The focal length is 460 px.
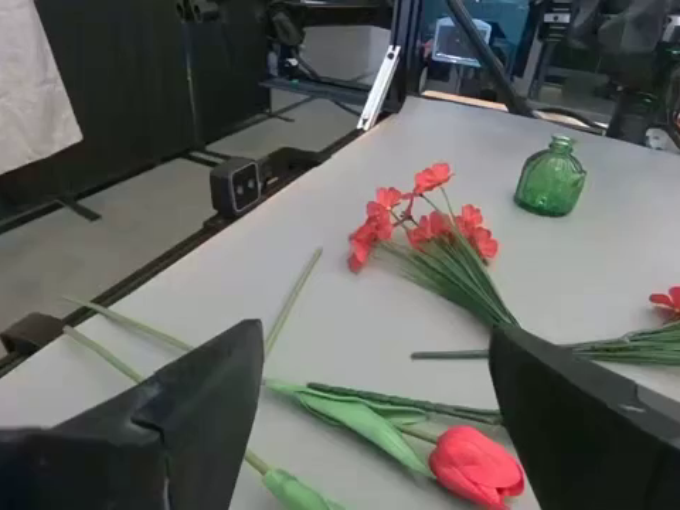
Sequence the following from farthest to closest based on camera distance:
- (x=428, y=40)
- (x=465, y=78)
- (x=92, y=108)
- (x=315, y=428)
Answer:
(x=465, y=78) > (x=92, y=108) > (x=428, y=40) > (x=315, y=428)

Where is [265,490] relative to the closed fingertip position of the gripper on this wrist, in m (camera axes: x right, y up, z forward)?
(-0.047, -0.099, 0.118)

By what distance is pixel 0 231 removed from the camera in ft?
5.987

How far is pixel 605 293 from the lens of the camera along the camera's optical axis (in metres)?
0.394

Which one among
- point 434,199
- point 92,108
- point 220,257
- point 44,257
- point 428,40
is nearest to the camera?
point 220,257

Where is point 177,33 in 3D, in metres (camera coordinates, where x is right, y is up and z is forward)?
(-0.831, 1.135, 2.323)

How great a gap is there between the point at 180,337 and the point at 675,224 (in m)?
0.523

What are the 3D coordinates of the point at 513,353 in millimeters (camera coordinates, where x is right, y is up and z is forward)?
(35, -20, 92)

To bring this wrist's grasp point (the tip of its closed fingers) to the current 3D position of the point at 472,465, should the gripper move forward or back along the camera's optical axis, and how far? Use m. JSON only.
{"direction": "forward", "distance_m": 0.121}

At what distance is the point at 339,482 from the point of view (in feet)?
0.771

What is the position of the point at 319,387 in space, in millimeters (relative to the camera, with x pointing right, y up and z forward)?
(-13, -84, 290)

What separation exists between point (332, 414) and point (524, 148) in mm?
543

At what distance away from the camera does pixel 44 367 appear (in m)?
0.282

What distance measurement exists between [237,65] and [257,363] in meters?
3.029

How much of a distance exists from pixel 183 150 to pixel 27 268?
46.78 inches

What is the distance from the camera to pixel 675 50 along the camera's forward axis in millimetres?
504

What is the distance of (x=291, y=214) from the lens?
1.543 feet

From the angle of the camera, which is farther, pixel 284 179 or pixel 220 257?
pixel 284 179

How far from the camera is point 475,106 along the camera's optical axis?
0.766 meters

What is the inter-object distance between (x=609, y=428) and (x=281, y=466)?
0.676 feet

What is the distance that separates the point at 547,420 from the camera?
0.081 m

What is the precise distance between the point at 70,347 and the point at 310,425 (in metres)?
0.169

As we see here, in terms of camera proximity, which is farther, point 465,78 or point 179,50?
point 465,78

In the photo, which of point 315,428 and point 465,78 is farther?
point 465,78

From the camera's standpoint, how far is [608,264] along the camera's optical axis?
1.414ft

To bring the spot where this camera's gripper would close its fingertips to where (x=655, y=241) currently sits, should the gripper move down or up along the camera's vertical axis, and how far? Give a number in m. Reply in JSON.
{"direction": "up", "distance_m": 0.033}

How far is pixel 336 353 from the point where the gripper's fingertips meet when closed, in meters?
0.214
